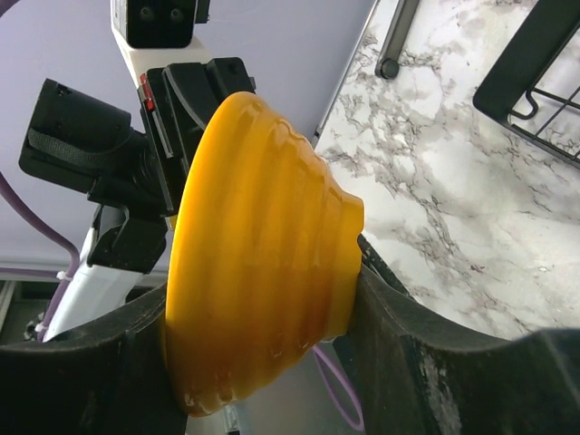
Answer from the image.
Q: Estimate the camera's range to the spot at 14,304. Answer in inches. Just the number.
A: 92.7
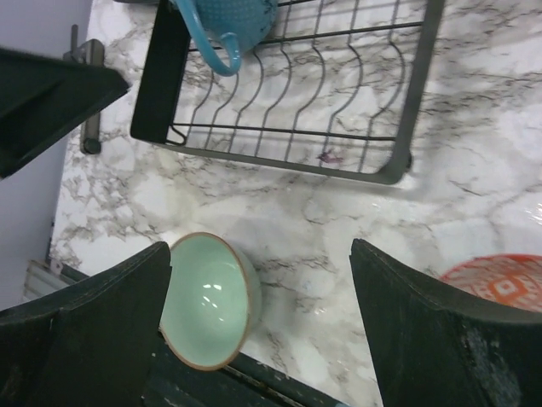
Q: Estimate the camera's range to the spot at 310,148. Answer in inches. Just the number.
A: 12.7
